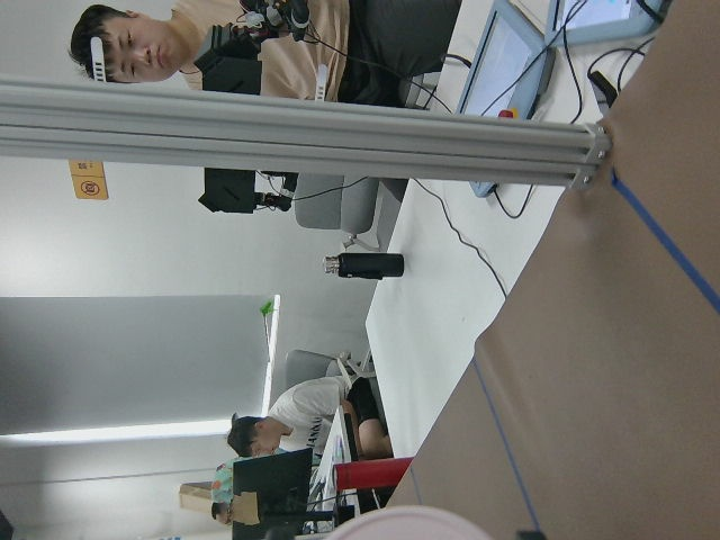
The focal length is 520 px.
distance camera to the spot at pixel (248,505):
2.099 m
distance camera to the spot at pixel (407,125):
0.488 m
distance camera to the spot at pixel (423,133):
0.495 m
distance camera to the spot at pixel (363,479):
1.296 m
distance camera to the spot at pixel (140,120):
0.437 m
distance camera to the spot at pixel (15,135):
0.422 m
